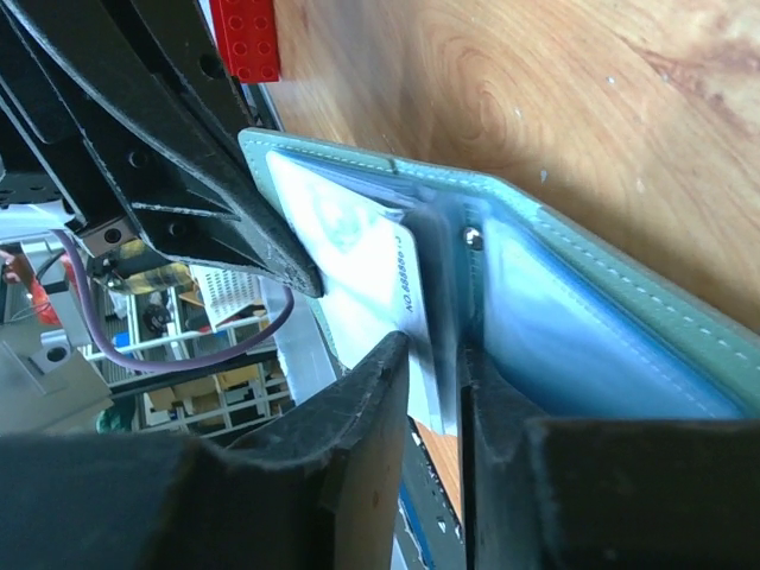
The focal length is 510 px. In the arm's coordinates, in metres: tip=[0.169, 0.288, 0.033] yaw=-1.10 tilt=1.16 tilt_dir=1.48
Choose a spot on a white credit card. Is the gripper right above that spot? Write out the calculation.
White credit card: pixel (360, 246)
Going straight down, the gripper lands at: (487, 329)
Error right in the image: about -0.007 m
Error up in the image: about 0.030 m
Image right, in the arm's axes = (cos(yaw), sin(yaw)) = (cos(-1.10), sin(-1.10)) = (0.454, -0.891)
Image up, in the arm's axes = (-sin(yaw), cos(yaw)) = (0.891, 0.454)
Move = error right * image right + error up * image up = -0.007 * (0.454, -0.891) + 0.030 * (0.891, 0.454) = (0.024, 0.020) m
New position = tip + move = (0.169, 0.288) + (0.024, 0.020) = (0.193, 0.308) m
Length of the move = sqrt(0.024^2 + 0.020^2) = 0.031 m
Lined up (within 0.02 m)? 0.031 >= 0.02, so no
